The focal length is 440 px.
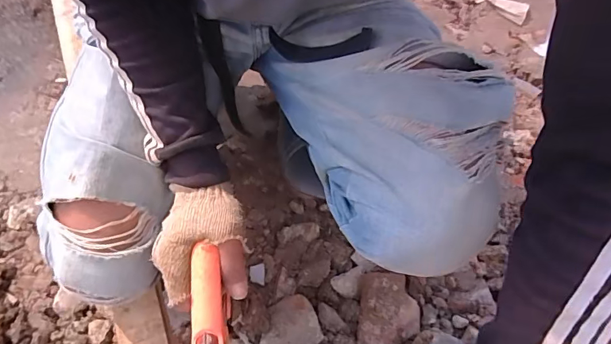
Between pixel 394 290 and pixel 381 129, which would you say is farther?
pixel 394 290

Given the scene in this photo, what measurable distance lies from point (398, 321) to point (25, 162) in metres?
0.650

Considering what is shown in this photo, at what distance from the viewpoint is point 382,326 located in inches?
22.54

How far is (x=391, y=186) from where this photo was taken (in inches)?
11.73

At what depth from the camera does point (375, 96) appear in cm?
34.7

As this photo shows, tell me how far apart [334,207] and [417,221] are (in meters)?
0.099

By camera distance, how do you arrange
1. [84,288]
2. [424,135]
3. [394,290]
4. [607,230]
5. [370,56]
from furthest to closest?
[394,290]
[84,288]
[370,56]
[424,135]
[607,230]

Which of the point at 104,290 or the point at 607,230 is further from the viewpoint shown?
the point at 104,290

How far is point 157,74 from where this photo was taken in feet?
1.303

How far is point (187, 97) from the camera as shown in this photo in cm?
40.9

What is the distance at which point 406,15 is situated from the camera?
1.328 ft

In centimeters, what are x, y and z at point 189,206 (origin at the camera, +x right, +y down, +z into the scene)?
(-10.8, 3.2, 40.3)

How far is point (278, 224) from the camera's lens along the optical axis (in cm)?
65.9

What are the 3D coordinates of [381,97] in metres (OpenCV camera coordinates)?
(0.059, -0.058, 0.344)

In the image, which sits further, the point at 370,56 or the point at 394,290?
the point at 394,290

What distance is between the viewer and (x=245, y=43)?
1.516 ft

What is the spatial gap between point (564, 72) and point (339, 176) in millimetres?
165

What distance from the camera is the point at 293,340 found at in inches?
22.55

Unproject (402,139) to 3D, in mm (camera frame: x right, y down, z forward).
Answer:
(69, -23, 313)

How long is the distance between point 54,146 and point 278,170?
13.77 inches

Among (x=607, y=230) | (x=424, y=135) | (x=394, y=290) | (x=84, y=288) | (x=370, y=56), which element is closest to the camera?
(x=607, y=230)

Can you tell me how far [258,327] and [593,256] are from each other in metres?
0.420

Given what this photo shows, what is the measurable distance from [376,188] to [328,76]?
0.129 metres
